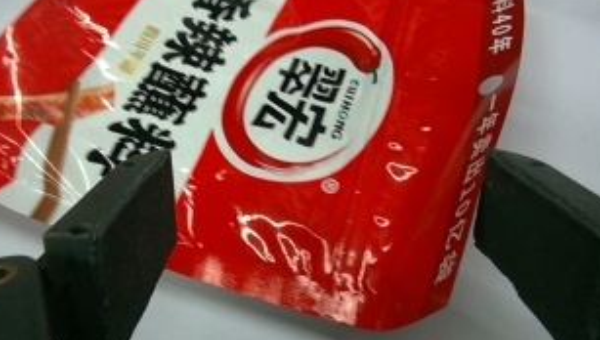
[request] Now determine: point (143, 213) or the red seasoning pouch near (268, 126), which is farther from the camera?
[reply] The red seasoning pouch near (268, 126).
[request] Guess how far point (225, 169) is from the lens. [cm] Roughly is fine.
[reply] 14 centimeters.
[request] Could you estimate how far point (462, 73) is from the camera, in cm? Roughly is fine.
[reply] 15 centimeters.
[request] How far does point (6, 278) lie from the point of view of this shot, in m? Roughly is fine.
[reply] 0.06 meters.
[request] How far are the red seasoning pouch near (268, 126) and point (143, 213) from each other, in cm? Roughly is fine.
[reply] 8 centimeters.
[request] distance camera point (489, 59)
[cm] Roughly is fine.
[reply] 15 centimeters.
